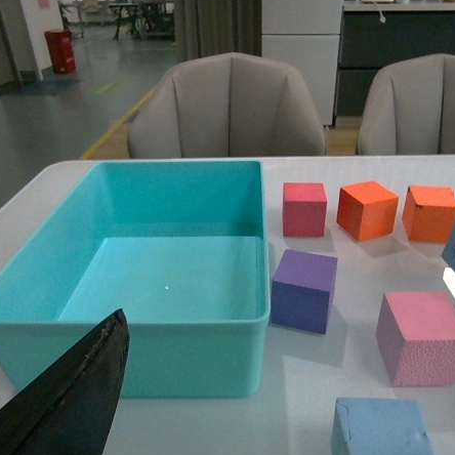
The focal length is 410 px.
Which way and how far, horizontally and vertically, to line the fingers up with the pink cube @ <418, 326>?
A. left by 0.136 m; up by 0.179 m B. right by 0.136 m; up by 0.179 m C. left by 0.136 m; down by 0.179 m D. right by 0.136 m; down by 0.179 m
D. right by 0.136 m; down by 0.179 m
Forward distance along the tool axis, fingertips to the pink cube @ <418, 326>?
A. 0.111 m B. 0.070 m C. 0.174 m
C. 0.174 m
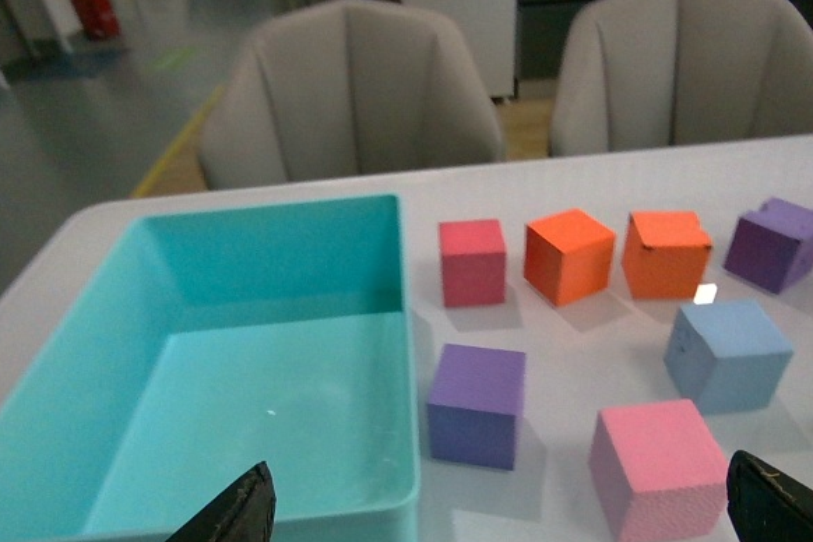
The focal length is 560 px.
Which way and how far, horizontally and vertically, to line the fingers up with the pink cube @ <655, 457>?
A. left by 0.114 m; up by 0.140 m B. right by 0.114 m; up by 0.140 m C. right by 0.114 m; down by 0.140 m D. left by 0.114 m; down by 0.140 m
C. right by 0.114 m; down by 0.140 m
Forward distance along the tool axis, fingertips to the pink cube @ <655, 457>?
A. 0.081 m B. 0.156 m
B. 0.156 m
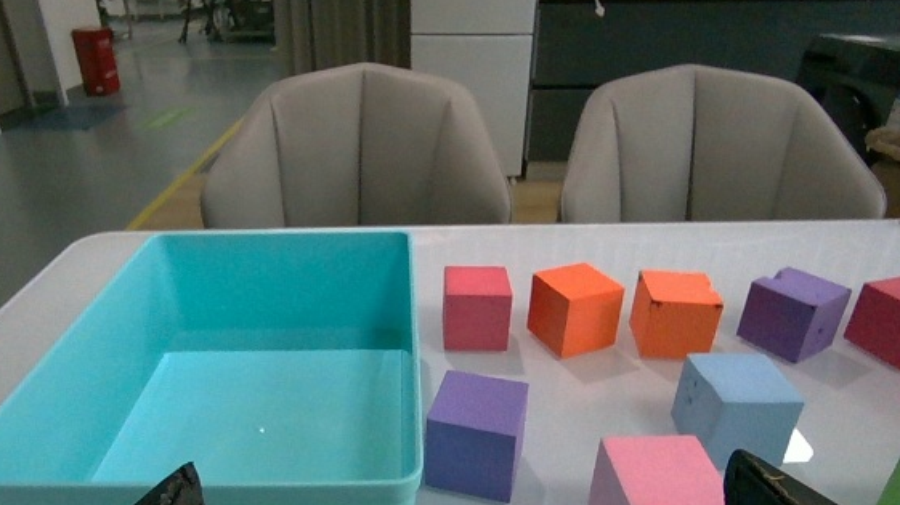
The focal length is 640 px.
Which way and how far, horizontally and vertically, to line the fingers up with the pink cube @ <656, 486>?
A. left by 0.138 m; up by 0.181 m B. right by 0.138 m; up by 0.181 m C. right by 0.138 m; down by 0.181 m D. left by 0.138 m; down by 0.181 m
C. right by 0.138 m; down by 0.181 m
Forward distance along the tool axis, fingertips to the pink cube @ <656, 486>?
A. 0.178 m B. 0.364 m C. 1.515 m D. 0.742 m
A. 0.178 m
